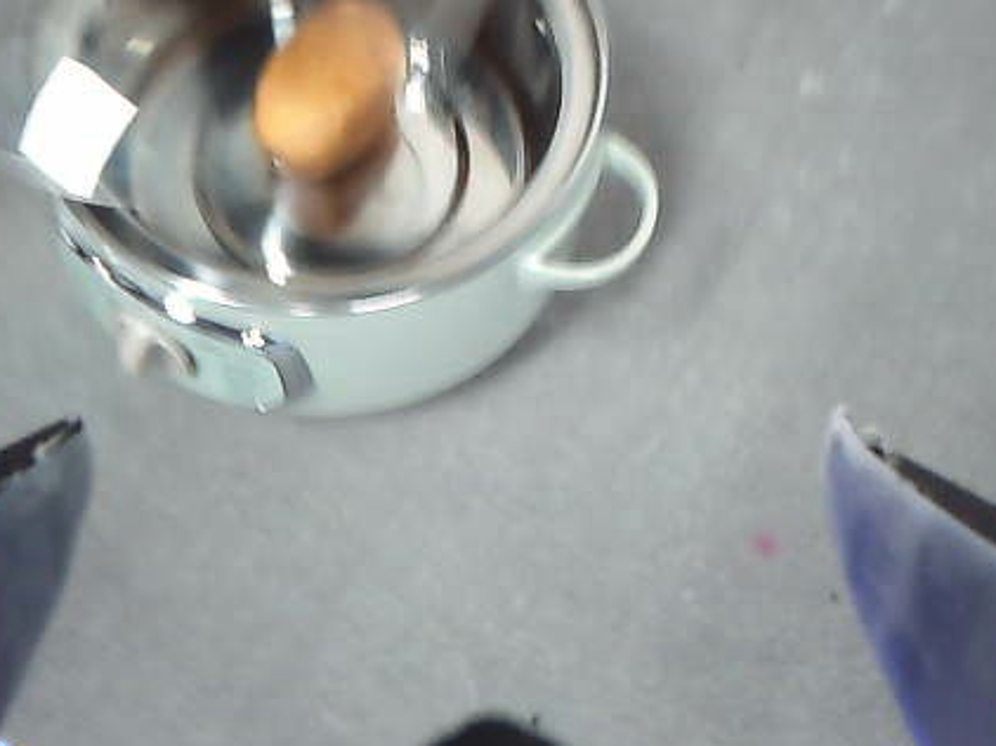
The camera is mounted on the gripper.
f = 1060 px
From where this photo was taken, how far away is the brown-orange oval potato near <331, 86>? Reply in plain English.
The camera sees the brown-orange oval potato near <331, 86> at a depth of 463 millimetres.
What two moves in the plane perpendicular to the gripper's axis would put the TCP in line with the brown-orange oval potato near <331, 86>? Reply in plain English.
To line the gripper up with the brown-orange oval potato near <331, 86> in its own frame, it should move 63 millimetres left and 32 millimetres down.
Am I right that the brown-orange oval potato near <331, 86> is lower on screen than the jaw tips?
No.
